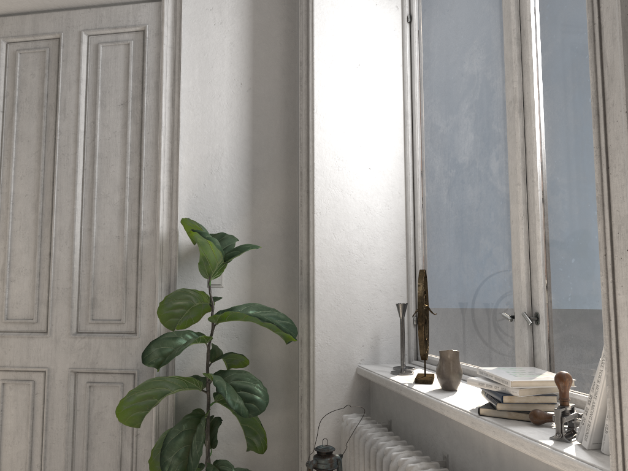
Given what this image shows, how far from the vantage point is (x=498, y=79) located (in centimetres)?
197

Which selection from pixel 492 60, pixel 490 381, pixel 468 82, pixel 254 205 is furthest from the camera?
pixel 254 205

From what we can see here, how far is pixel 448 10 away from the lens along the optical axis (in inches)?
92.7

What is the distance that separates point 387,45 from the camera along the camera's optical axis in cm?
271

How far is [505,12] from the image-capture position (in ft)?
6.06

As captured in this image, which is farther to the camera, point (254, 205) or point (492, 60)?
point (254, 205)

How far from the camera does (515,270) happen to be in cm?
176

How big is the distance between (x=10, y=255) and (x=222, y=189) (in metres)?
1.19

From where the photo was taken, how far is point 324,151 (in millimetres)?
2577

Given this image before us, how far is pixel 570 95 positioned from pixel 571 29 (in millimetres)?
195

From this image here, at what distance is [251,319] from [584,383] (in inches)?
52.1

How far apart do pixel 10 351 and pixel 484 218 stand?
2430 mm

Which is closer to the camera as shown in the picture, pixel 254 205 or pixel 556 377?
pixel 556 377

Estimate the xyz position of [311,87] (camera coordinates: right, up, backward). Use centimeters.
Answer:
(-1, 73, -261)

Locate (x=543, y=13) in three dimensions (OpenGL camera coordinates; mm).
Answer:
(727, 719, -1721)

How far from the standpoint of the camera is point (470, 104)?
216cm

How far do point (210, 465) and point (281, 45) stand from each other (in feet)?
6.97

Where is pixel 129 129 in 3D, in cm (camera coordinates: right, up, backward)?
(-96, 58, -282)

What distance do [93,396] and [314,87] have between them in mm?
1881

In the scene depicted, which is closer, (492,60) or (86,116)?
(492,60)

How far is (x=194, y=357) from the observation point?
2.71 meters

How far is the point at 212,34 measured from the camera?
288cm

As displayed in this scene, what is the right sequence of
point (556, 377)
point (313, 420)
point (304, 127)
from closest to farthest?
1. point (556, 377)
2. point (313, 420)
3. point (304, 127)
